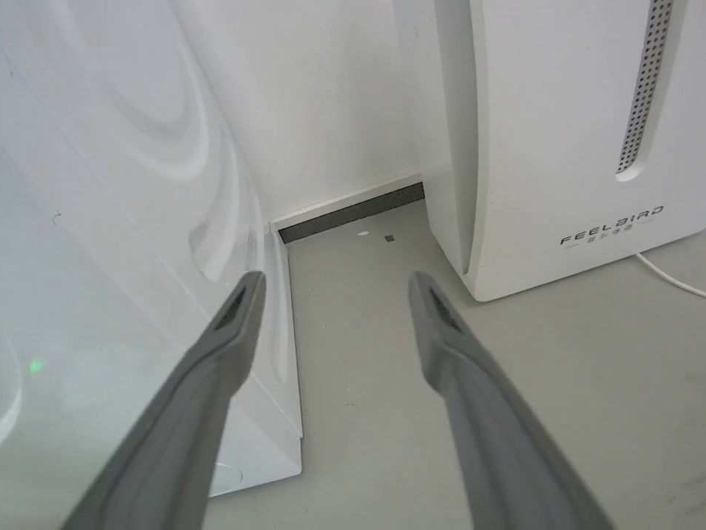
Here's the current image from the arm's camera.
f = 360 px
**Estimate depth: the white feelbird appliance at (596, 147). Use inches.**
16.0 in.

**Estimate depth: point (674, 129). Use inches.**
16.3 in.

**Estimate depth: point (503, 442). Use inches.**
2.6 in.

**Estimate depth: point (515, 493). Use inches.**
2.3 in.

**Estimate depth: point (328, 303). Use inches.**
26.7 in.

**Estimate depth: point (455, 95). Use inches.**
15.5 in.

